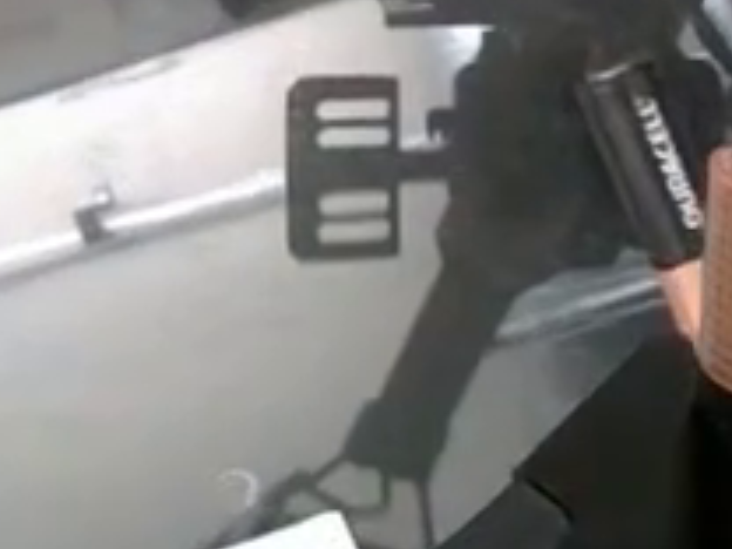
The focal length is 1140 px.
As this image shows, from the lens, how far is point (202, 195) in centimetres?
21.5

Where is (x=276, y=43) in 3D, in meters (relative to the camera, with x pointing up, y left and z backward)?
(0.040, 0.015, -0.206)

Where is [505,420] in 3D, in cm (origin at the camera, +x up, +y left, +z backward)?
(-2.7, -2.6, -21.7)

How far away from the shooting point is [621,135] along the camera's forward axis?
0.644 feet

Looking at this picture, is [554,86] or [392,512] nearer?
[554,86]

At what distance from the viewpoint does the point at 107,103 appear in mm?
214

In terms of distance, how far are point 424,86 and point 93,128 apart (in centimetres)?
5.8

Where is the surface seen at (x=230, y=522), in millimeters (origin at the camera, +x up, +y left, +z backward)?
(-46, 23, -228)

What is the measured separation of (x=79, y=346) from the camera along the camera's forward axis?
0.738 feet

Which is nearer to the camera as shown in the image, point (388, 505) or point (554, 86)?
point (554, 86)

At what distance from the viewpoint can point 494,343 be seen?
0.700 feet

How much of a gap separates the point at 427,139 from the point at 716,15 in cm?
5.6

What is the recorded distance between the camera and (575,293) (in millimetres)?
209

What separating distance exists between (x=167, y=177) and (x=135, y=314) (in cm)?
2.6

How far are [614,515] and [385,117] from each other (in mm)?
144

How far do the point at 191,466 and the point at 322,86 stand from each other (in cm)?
7.5

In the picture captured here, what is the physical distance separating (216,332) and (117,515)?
40 millimetres

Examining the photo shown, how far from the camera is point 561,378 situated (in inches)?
8.40

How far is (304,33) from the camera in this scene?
0.20m

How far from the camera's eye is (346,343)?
217mm
